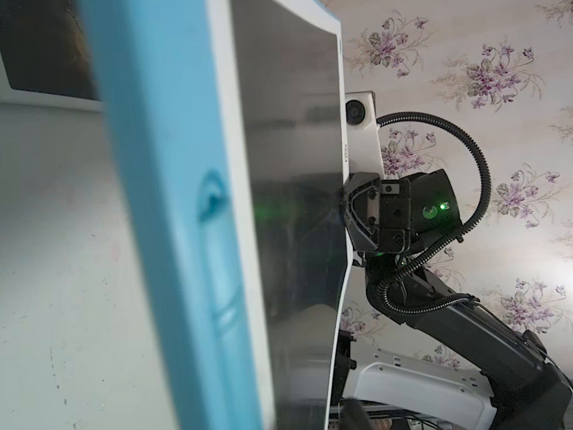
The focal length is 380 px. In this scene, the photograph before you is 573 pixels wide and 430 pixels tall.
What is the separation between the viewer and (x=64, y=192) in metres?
0.285

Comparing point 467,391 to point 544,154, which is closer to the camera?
point 467,391

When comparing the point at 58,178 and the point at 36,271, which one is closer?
the point at 36,271

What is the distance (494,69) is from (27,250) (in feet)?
2.701

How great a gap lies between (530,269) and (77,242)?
2.722 feet

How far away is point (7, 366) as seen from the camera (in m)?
0.228

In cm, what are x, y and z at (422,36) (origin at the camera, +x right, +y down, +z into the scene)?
(28.4, -34.7, 76.1)

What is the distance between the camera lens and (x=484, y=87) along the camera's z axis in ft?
2.462

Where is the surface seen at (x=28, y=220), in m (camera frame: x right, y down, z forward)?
(-0.168, 0.003, 0.254)

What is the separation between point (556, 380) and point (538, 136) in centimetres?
48.9

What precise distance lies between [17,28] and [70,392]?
9.27 inches

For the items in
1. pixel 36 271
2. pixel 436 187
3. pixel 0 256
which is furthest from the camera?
pixel 436 187

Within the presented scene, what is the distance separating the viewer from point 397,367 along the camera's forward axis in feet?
1.653

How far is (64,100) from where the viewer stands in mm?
294

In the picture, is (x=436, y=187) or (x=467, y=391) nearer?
(x=436, y=187)

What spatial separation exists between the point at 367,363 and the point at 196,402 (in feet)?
1.616

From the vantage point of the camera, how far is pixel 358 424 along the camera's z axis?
0.273 ft

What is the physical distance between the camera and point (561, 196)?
2.446ft

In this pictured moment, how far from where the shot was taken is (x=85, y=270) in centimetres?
29.5

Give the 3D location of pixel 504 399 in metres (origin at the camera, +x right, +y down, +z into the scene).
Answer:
(0.274, 0.217, 0.468)

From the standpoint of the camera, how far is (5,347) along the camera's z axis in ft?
0.751

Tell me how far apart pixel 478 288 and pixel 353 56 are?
0.538 m

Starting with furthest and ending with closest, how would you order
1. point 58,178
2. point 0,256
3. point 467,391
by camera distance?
point 467,391
point 58,178
point 0,256
